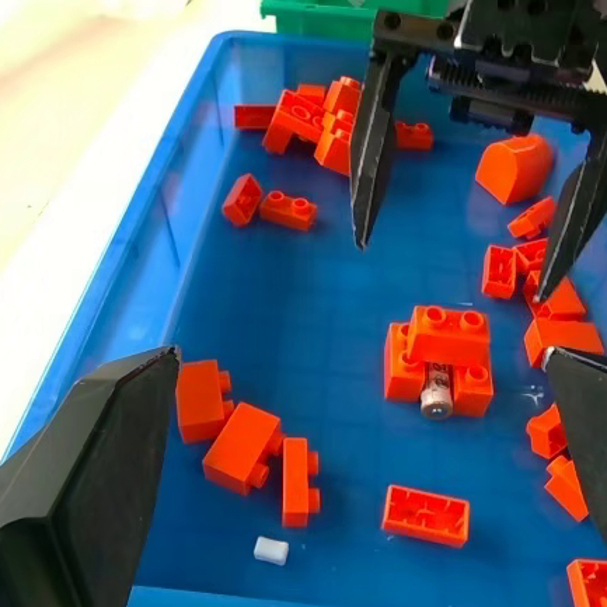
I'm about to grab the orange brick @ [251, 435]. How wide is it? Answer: 0.020 m
